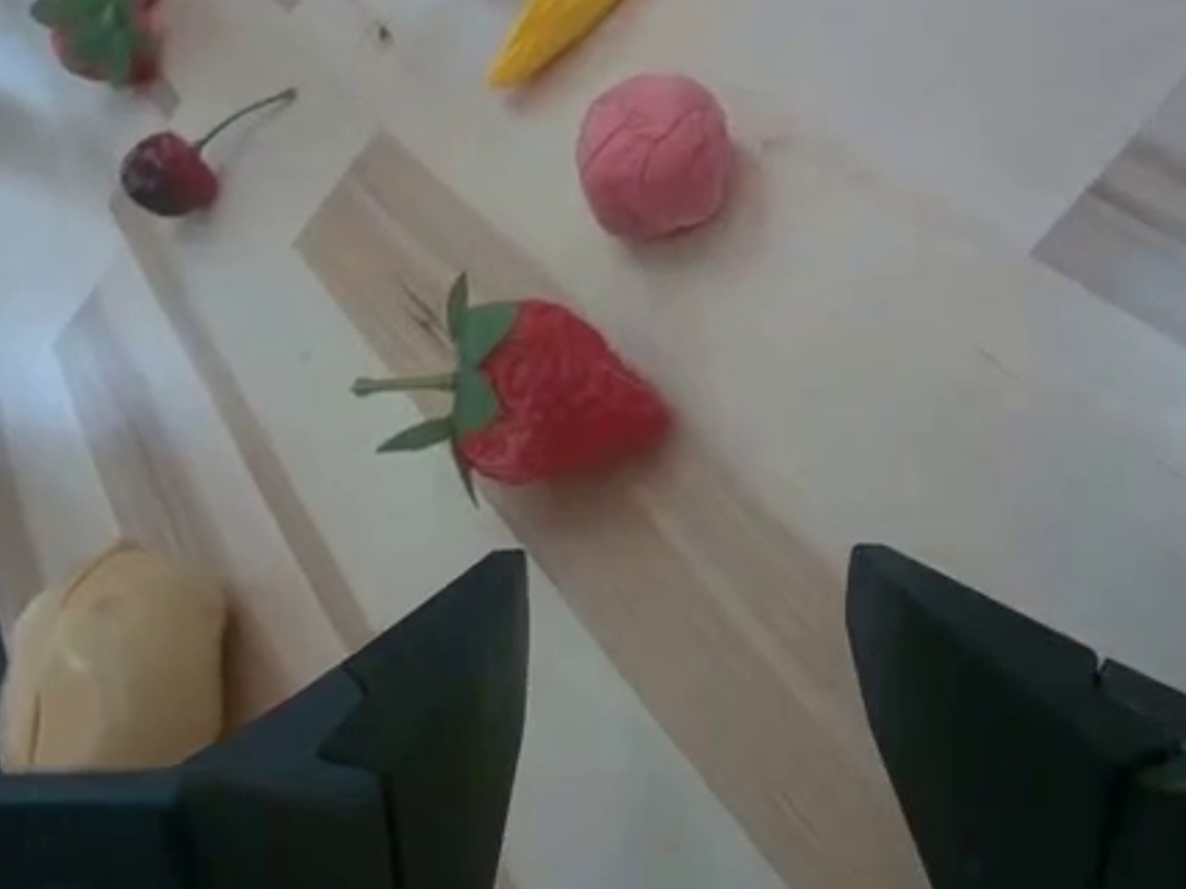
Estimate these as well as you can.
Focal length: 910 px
Prompt: Subtracting the camera distance of the cherry seen at x=170, y=173 from that of the strawberry seen at x=544, y=400, is the result positive or negative?
Response: negative

Prompt: If the true camera distance of the strawberry seen at x=544, y=400 were mistakenly recorded as the distance of the cherry seen at x=170, y=173, would the recorded value for the cherry seen at x=170, y=173 be too low or too high?
Response: too low

Prompt: To push the pink ball toward the cherry seen at x=170, y=173, should I put my hand on the right or left side of the pink ball, as seen from the camera?
Response: right

Prompt: If the strawberry seen at x=544, y=400 shifted slightly right in the frame, would the horizontal distance between the strawberry seen at x=544, y=400 and the cherry seen at x=170, y=173 shrink?
Response: no

